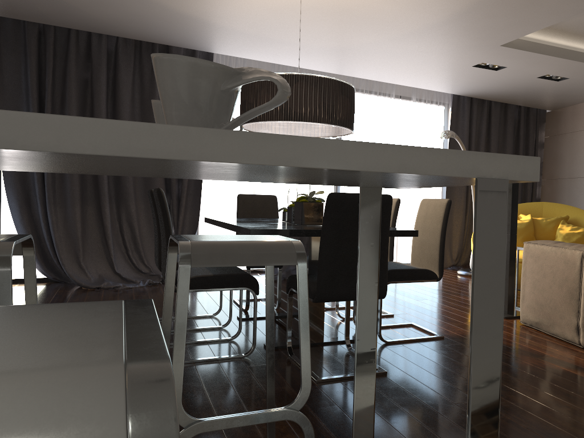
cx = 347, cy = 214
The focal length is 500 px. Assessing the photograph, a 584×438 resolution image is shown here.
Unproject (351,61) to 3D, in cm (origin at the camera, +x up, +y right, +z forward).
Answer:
(171, 5, 564)

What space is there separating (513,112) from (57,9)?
244 inches

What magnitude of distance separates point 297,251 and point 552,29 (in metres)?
4.57

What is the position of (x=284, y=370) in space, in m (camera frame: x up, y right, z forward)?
(-0.84, -0.34, 2.71)

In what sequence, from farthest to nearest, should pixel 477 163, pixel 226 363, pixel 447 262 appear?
1. pixel 447 262
2. pixel 226 363
3. pixel 477 163

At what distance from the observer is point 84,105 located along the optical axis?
16.9 ft

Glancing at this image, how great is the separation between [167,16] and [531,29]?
3.22 m

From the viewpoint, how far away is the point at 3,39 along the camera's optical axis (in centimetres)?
480

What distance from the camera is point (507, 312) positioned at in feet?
13.9

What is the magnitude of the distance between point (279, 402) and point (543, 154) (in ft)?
23.6

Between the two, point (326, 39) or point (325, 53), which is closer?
point (326, 39)

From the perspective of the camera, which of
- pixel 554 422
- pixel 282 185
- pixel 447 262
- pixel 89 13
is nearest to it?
pixel 554 422

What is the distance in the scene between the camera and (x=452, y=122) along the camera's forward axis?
7.33 meters

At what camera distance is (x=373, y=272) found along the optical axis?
4.60 feet

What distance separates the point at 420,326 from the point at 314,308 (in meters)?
0.94

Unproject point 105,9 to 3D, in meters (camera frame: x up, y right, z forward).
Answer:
(1.75, -2.07, 4.30)

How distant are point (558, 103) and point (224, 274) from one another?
6377mm

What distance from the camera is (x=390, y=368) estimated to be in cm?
280

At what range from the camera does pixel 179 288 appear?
1273 millimetres

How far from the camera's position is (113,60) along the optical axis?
5279 millimetres

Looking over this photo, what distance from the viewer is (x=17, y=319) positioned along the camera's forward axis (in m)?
0.45

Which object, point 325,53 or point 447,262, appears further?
point 447,262

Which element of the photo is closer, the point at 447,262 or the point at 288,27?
the point at 288,27
